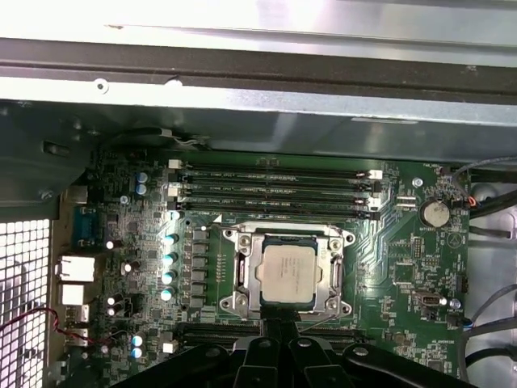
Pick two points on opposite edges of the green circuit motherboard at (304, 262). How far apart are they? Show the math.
Real size ≈ 28.4 cm
Endpoints: (106, 269), (466, 258)
Size in pixels = √((466 − 106)² + (269 − 258)²) = 360 px
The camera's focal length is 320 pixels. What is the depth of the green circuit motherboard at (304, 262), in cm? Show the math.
Distance from the camera = focal length × real size / size in pixels = 320 × 28.4 / 360 = 25.2 cm
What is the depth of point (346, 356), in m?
0.11
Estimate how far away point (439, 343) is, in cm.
25.2
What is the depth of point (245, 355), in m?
0.10
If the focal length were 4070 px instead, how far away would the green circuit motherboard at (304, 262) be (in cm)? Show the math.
Distance from the camera = focal length × real size / size in pixels = 4070 × 28.4 / 360 = 321.1 cm
